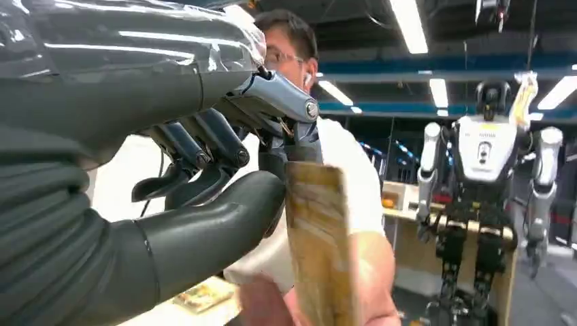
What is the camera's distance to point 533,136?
1.605m

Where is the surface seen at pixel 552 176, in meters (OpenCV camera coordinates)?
(1.382, 0.059, 1.522)

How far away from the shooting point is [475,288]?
1782mm

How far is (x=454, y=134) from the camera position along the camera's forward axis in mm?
1787

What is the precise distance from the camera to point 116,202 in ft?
1.565

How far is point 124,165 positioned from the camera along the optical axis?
48.1 centimetres

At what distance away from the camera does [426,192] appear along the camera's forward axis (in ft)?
6.237

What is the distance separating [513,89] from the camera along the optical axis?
66.85 inches

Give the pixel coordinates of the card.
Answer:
(320, 245)

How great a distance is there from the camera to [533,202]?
62.11 inches
